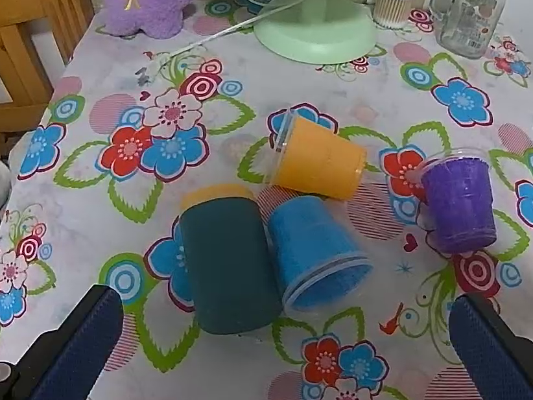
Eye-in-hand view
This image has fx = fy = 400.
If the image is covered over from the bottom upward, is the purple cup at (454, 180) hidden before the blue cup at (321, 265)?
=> No
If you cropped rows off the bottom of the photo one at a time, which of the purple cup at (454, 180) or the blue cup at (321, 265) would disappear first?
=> The blue cup
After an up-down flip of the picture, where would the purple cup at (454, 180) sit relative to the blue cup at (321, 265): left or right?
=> Right
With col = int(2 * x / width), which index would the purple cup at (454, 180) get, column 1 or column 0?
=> Column 1
